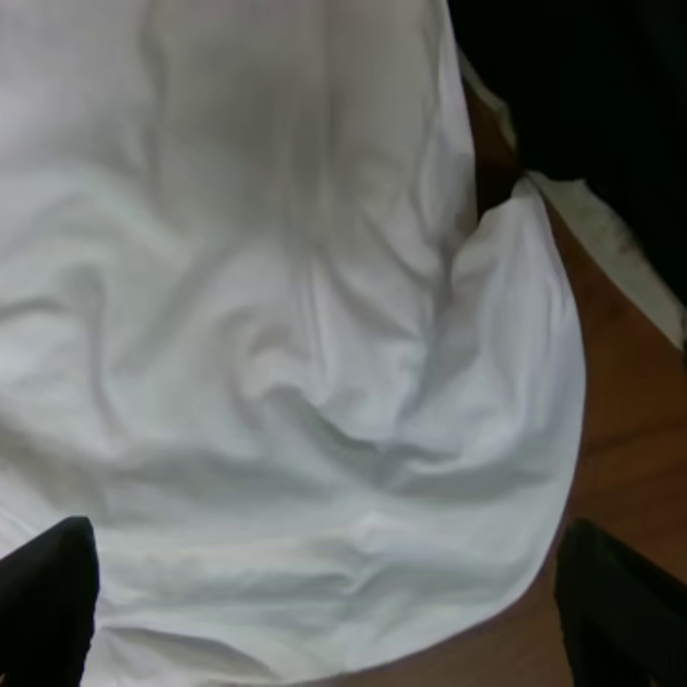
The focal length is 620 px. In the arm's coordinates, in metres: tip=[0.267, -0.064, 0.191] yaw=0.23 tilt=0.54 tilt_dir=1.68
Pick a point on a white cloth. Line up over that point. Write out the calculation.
White cloth: pixel (121, 296)
Spot straight below the gripper: (294, 461)
Offset right in the image ~ -0.083 m
Offset up in the image ~ 0.077 m
Image right, in the arm's axes = (cos(yaw), sin(yaw)) = (cos(0.23), sin(0.23)) = (0.974, 0.228)
Image up, in the arm's axes = (-sin(yaw), cos(yaw)) = (-0.228, 0.974)
Move = offset right * image right + offset up * image up = -0.083 * (0.974, 0.228) + 0.077 * (-0.228, 0.974) = (-0.098, 0.056) m
Target = tip + move = (0.267, -0.064) + (-0.098, 0.056) = (0.169, -0.008) m
Distance to move = sqrt((-0.098)**2 + 0.056**2) = 0.113 m
Lined up before moving (within 0.02 m)? 0.113 >= 0.02, so no
